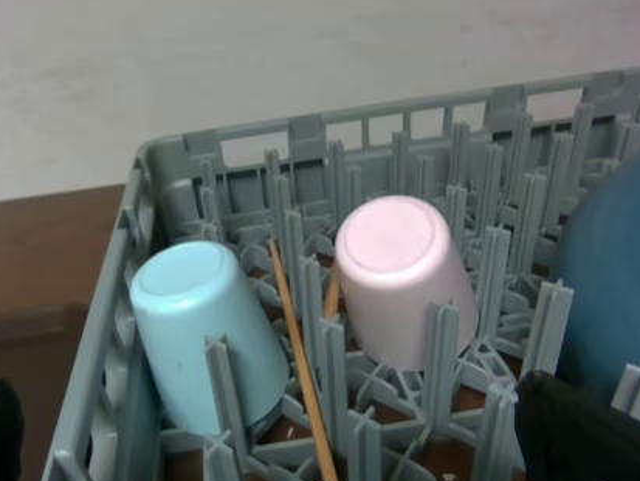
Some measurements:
How far does the large grey plastic lattice crate at x=110, y=407 lie from the point of view of this shot? Around 20.2 cm.
Give me the range from the camera to the surface at x=292, y=320. Around 32.9 cm.
Can you estimate how far the large grey plastic lattice crate at x=110, y=407 is from the surface at x=408, y=140? Around 34.8 cm.
